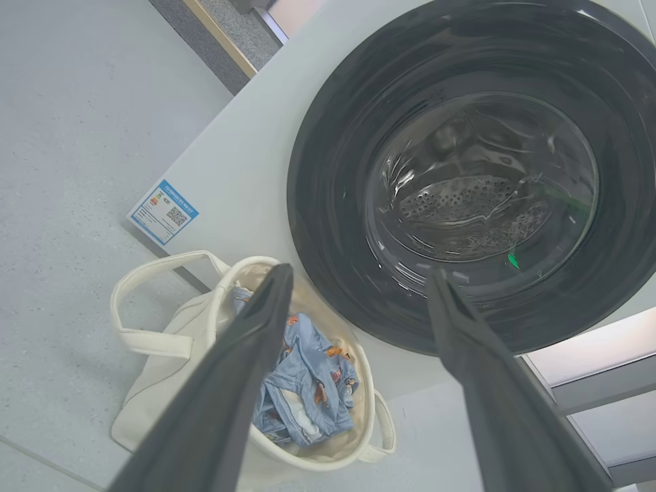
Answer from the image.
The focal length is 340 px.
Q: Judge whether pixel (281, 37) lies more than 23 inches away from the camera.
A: Yes
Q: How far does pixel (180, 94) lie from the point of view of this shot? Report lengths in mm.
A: It's about 880 millimeters away.
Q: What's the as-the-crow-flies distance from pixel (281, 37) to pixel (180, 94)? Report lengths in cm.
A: Roughly 39.8 centimeters.
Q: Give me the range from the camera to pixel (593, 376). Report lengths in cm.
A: Around 163.1 centimeters.
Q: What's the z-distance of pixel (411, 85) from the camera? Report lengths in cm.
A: I'd estimate 35.4 centimeters.
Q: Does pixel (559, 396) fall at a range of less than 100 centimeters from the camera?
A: No
